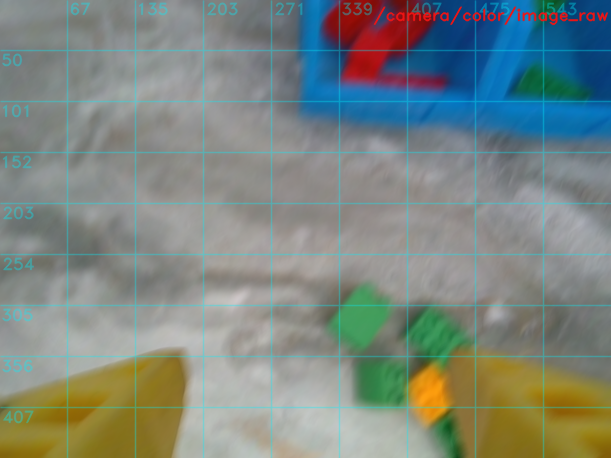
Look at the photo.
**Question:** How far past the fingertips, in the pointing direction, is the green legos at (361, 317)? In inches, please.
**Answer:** about 6.0 inches

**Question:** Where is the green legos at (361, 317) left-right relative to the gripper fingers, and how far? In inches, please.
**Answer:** right 1.4 inches

